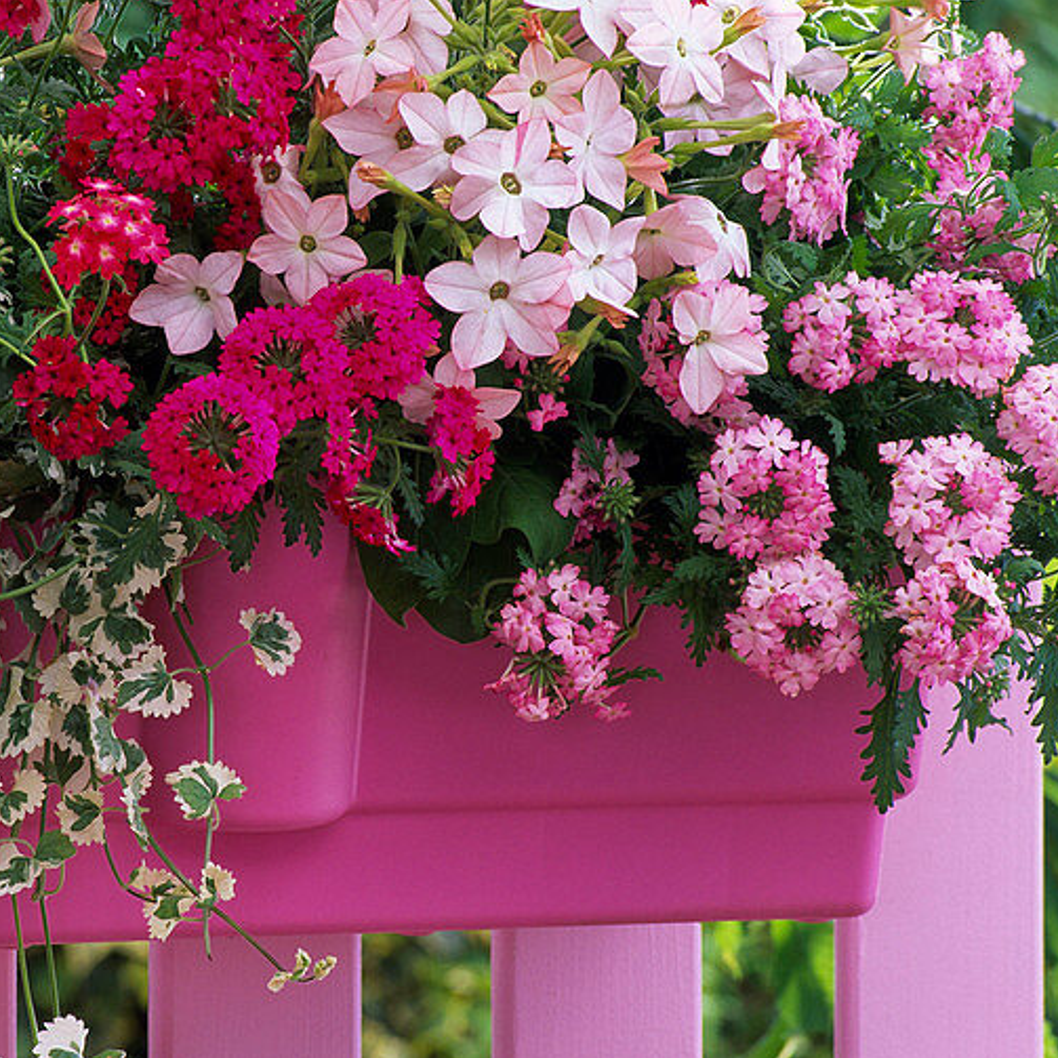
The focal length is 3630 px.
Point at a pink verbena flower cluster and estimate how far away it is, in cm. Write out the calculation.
Location: (556, 644)
Edges: (554, 571), (562, 714)
Apparent size = sqrt((562 - 554)^2 + (714 - 571)^2) = 143 px
Actual size: about 5.7 cm
Depth = focal length * actual size / apparent size = 3630 * 5.7 / 143 = 144.7 cm
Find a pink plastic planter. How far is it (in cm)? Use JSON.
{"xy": [295, 848], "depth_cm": 152.2}
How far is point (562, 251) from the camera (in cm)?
140.4
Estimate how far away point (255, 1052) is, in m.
1.661
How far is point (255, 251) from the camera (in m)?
1.398
